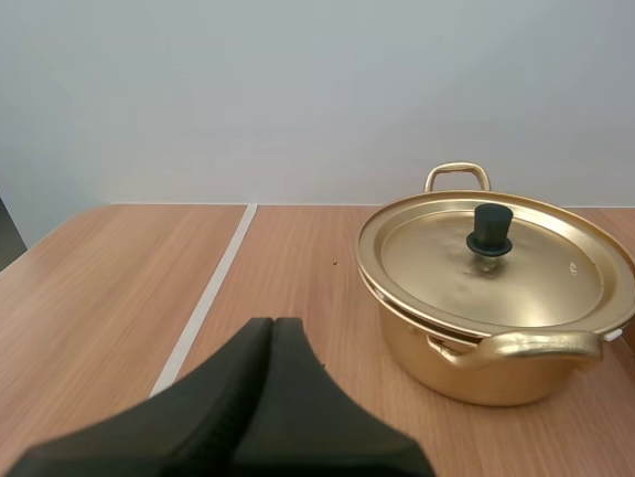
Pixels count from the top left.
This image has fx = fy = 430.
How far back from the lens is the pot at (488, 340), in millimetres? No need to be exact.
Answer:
199mm
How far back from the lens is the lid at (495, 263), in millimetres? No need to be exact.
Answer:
260mm
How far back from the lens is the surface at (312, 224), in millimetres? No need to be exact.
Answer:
466mm
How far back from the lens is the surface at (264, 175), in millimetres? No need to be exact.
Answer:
491mm
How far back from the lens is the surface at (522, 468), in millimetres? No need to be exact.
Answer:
228mm
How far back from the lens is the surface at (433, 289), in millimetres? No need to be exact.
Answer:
248mm
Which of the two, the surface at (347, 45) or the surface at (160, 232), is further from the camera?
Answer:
the surface at (160, 232)
